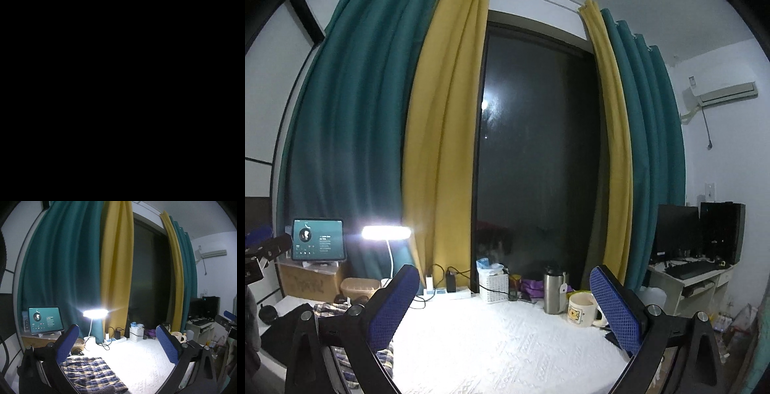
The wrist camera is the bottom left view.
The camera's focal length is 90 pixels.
Q1. Distance of the white textured table cover at x=140, y=361 from the lens?
A1. The camera is 43.4cm from the white textured table cover at x=140, y=361.

Q2. What is the depth value of point x=124, y=276?
A2. It's about 66.9cm away.

Q3. Tell me the distance between the camera and the plaid pants at x=92, y=372.
A3. Somewhere near 29.8cm.

Q4. i need the depth for the lit desk lamp at x=95, y=314
A4. I'd estimate 50.6cm.

Q5. Distance from camera: which is greater, point x=136, y=339 or point x=90, y=342?
A5. Point x=136, y=339.

